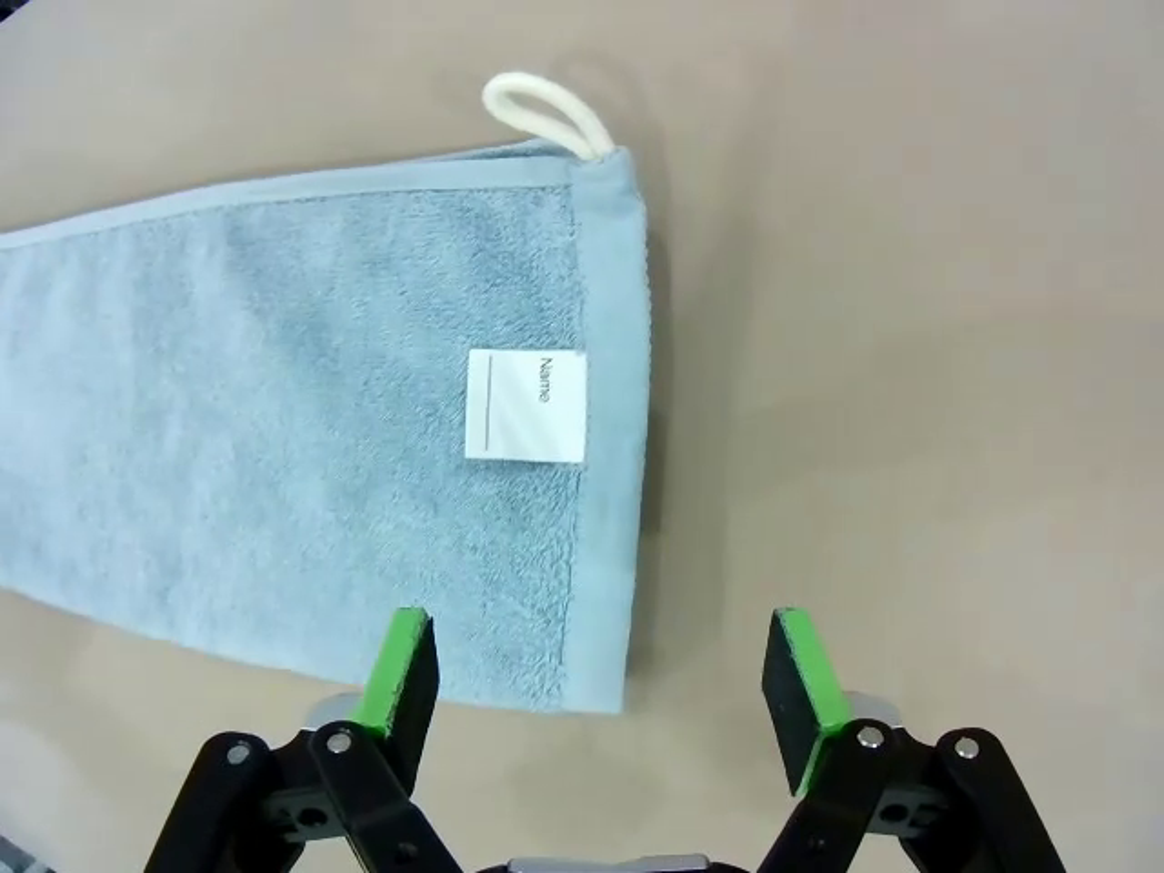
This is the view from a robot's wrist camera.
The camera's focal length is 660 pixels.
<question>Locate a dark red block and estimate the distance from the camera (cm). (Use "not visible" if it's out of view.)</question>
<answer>not visible</answer>
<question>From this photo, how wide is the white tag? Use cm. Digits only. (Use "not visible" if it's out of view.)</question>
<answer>3.5</answer>
